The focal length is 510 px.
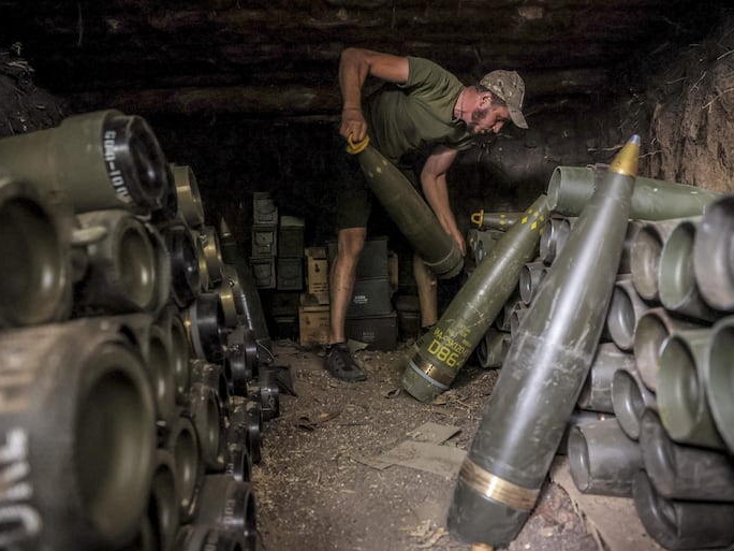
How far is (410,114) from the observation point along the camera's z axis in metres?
3.31

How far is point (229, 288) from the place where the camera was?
2.50 metres

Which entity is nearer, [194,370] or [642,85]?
[194,370]

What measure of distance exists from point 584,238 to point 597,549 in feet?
3.26

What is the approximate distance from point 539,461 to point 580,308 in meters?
0.51

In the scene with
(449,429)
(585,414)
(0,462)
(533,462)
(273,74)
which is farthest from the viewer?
(273,74)

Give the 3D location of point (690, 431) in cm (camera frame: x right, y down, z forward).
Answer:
(81, 39, 125)

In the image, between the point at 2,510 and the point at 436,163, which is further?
the point at 436,163

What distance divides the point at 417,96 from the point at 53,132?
7.82 ft

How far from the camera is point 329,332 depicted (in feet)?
12.5

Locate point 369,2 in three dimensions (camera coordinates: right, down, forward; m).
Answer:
(0.02, -1.64, 3.07)

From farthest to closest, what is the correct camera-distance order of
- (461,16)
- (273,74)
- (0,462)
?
(273,74) → (461,16) → (0,462)

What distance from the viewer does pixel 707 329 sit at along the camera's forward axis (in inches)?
52.2

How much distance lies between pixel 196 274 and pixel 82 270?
69cm

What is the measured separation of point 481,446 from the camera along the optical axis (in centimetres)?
168

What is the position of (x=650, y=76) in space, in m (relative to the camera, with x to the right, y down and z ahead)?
(2.03, -1.42, 3.59)

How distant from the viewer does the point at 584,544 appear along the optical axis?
162 centimetres

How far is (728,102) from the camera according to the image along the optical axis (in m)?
2.67

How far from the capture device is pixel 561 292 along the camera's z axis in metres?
1.70

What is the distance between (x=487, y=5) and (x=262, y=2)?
1358 millimetres

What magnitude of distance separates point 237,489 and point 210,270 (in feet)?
3.65

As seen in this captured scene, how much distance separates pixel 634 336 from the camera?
64.1 inches

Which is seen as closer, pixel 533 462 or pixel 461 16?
pixel 533 462
